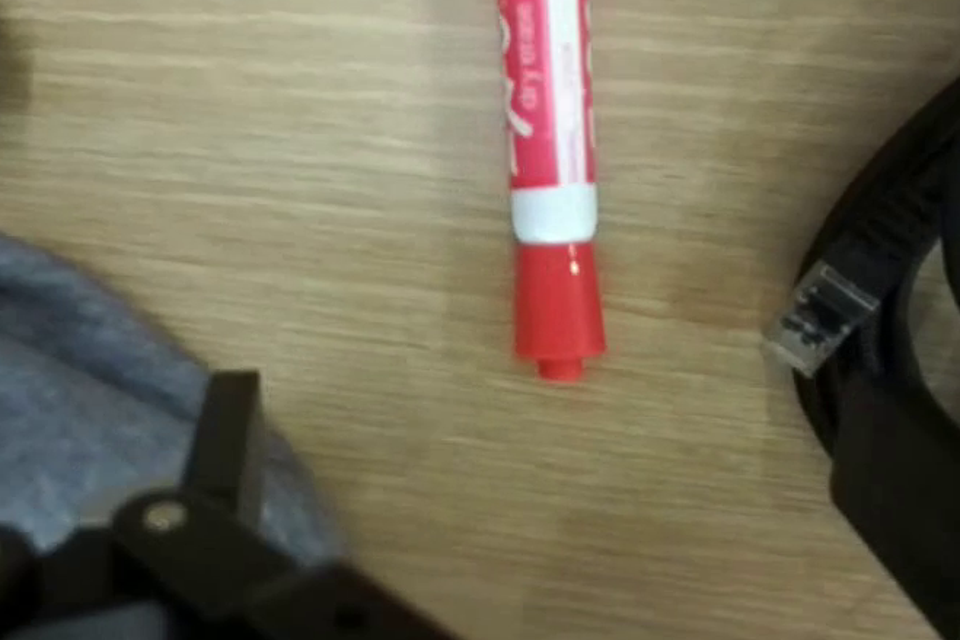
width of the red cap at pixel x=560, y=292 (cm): 1.7
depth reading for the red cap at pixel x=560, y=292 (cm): 21.2
